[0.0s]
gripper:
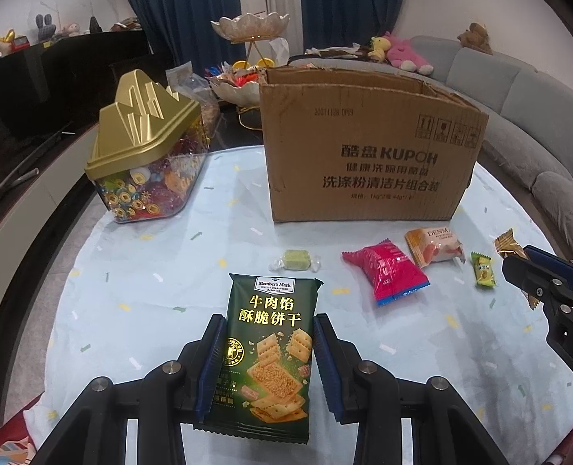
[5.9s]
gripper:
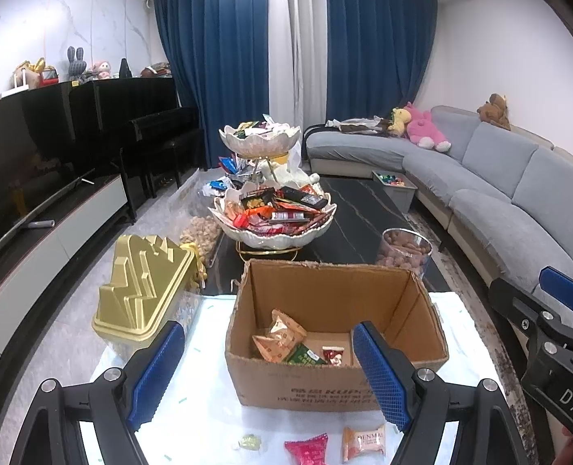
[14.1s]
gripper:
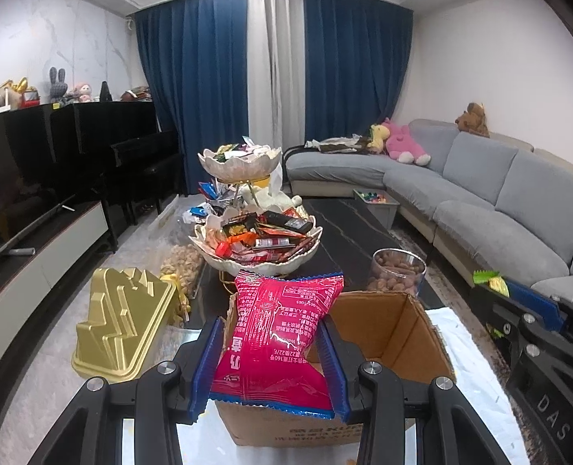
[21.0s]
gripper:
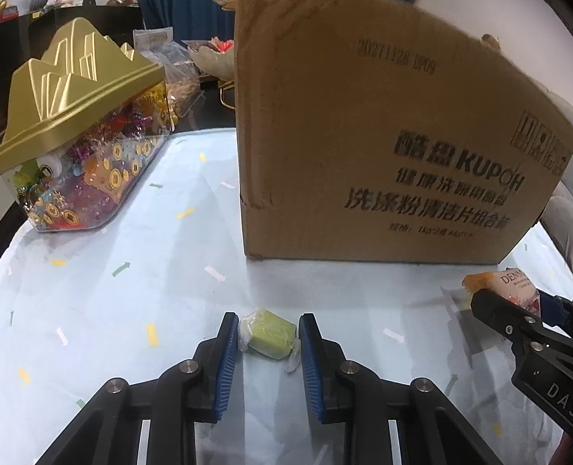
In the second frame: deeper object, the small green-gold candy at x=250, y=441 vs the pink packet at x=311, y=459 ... The small green-gold candy.
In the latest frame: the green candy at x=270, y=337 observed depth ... 109 mm.
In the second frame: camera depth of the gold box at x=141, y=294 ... 300 mm.
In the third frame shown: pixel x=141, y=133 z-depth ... 2070 mm.
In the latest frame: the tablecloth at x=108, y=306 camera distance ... 122 mm.
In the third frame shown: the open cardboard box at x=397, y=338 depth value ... 316 mm.
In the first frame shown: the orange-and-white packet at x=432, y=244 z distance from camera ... 218 mm.
